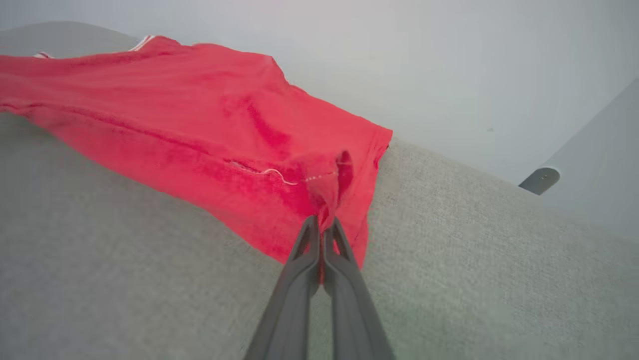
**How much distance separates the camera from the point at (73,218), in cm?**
17.4 centimetres.

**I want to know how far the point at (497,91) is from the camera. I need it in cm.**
36.7 centimetres.

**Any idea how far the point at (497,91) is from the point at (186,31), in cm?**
59.3 centimetres.

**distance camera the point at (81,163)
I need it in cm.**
20.3 centimetres.

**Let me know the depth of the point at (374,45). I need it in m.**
0.393 metres.

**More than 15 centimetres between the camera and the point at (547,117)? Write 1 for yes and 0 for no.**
1

